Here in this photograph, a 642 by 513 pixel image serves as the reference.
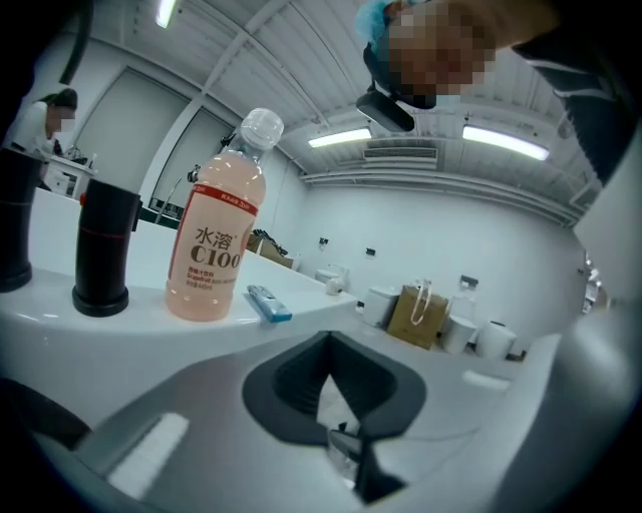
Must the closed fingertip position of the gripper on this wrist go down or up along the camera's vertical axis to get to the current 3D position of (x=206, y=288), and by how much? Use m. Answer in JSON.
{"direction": "up", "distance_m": 0.028}

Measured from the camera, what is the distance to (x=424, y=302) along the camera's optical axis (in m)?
1.437

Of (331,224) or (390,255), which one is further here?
(331,224)

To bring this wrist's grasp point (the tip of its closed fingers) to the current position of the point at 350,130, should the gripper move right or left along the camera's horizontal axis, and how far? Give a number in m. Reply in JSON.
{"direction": "right", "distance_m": 0.381}

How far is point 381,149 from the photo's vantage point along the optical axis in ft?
6.738

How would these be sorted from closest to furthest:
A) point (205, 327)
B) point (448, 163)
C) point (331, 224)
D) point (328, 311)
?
1. point (205, 327)
2. point (328, 311)
3. point (448, 163)
4. point (331, 224)

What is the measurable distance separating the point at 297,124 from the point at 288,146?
2.536 feet

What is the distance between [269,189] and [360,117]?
2.229m

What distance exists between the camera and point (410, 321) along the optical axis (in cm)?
146.3

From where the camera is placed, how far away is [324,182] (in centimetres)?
358.1

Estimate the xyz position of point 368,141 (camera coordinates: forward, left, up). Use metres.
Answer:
(2.173, -0.779, 1.964)

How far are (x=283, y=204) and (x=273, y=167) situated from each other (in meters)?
0.867

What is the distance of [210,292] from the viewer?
0.100 m

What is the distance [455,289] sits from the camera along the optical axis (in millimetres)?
1847

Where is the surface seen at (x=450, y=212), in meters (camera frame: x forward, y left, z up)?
(2.046, -2.150, 0.722)

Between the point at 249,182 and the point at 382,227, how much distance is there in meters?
2.836

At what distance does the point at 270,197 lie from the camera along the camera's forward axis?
3.074m

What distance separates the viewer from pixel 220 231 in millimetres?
96

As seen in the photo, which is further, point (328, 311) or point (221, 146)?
point (221, 146)

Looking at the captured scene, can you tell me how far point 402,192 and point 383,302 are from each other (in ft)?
6.901

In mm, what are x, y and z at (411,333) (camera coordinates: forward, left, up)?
(1433, -986, -869)

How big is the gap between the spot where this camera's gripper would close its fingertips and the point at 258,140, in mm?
172

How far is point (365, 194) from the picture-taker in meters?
2.952

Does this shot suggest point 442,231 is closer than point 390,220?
Yes

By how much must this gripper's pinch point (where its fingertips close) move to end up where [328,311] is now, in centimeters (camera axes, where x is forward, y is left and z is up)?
(15.3, -0.1, -4.8)

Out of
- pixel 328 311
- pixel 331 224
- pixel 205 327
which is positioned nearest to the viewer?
pixel 205 327

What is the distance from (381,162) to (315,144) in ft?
3.914
